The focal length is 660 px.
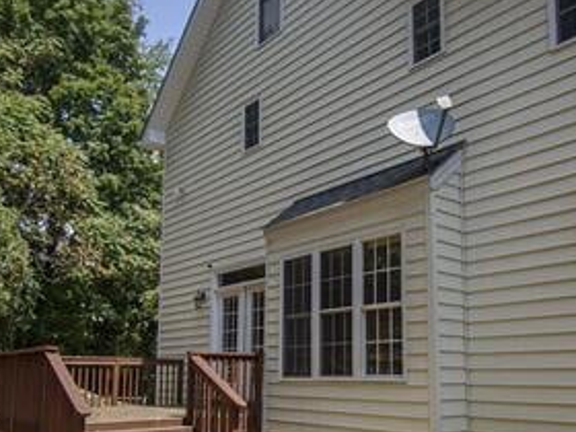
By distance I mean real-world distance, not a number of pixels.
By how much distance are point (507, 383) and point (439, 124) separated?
3050 mm

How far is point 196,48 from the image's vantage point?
1411 cm

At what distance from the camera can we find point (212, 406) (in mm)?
7887

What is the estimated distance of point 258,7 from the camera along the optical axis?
1230 cm

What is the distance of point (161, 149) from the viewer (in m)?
15.4

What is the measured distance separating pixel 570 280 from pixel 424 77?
3432 mm

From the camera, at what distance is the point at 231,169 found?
12270 mm

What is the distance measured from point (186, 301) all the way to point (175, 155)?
11.2ft

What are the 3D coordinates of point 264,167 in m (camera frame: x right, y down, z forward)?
(-0.37, -0.80, 11.28)

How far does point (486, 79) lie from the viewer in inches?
298

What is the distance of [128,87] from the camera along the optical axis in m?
24.2

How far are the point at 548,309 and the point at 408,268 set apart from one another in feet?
5.08

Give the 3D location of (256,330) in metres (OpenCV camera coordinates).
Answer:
(-0.51, 1.91, 10.88)

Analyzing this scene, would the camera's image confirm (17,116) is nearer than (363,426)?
No

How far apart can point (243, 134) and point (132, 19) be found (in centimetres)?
1685

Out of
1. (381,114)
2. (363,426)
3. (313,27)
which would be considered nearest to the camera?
(363,426)

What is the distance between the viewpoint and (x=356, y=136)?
939cm

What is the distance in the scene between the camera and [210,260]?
1229 cm

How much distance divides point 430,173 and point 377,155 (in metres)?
1.88

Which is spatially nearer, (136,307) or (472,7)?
(472,7)

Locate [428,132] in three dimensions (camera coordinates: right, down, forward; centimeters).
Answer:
(165, -95, 764)

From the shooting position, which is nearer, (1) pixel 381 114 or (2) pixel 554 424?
(2) pixel 554 424

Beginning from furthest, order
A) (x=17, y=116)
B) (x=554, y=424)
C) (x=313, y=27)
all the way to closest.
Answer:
(x=17, y=116), (x=313, y=27), (x=554, y=424)
